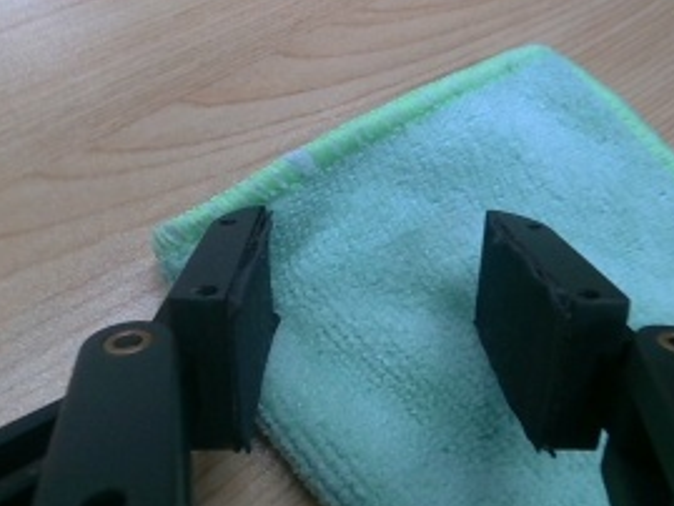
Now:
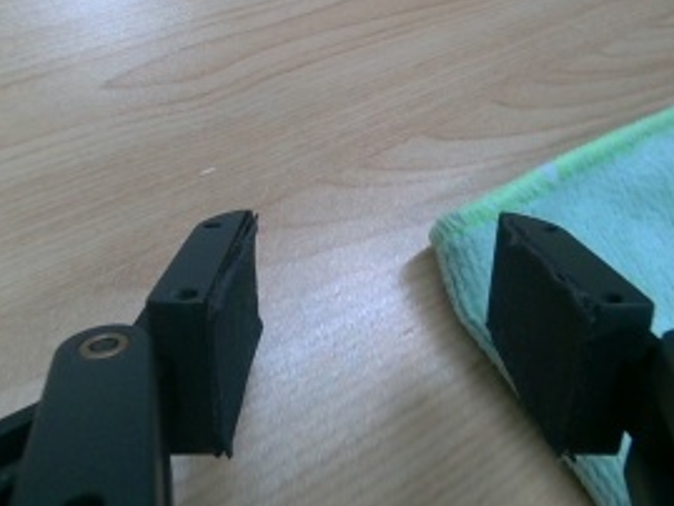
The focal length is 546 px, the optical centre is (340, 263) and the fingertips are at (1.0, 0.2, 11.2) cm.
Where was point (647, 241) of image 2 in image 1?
[448, 230]
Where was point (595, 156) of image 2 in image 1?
[376, 129]
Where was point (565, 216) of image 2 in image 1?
[335, 207]
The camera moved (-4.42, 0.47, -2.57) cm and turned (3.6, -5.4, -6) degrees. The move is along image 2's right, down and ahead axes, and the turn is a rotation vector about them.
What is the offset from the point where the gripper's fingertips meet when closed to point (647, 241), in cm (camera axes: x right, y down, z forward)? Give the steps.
In image 1: (448, 230)
Lens distortion: small
Corrected for the turn = (448, 230) rotated by (-3.6, 5.4, 6) degrees = (504, 278)
Parallax in x = 504 − 647 = -143 px
Pixels from centre = 504 − 340 = 164 px
Depth = (focal length × move right − pixels from centre × move ahead) ÷ parallax = (546 × (-4.42) − 164 × (-2.57)) ÷ (-143) = (-2413.32 − (-421.48)) ÷ (-143) = -1991.84 ÷ (-143) = 13.9 cm
Right of the camera = (x − centre x) × depth ÷ focal length = (647 − 340) × 13.9 ÷ 546 = 7.8 cm
Down from the camera = (y − centre y) × depth ÷ focal length = (241 − 263) × 13.9 ÷ 546 = -0.6 cm
Offset = (right, down, depth) − fingertips = (7.8, -0.6, 13.9) − (1.0, 0.2, 11.2) = (6.8, -0.8, 2.7) cm
Between the fingers? no
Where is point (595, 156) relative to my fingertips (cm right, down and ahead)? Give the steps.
In image 1: (376, 129)
Lens distortion: small
Corrected for the turn = (376, 129) rotated by (-3.6, 5.4, 6) degrees = (439, 171)
Parallax in x = 439 − 595 = -156 px
Pixels from centre = 439 − 340 = 99 px
Depth = (focal length × move right − pixels from centre × move ahead) ÷ parallax = (546 × (-4.42) − 99 × (-2.57)) ÷ (-156) = (-2413.32 − (-254.43)) ÷ (-156) = -2158.89 ÷ (-156) = 13.8 cm
Right of the camera = (x − centre x) × depth ÷ focal length = (595 − 340) × 13.8 ÷ 546 = 6.4 cm
Down from the camera = (y − centre y) × depth ÷ focal length = (156 − 263) × 13.8 ÷ 546 = -2.7 cm
Offset = (right, down, depth) − fingertips = (6.4, -2.7, 13.8) − (1.0, 0.2, 11.2) = (5.4, -2.9, 2.6) cm
Between the fingers? no
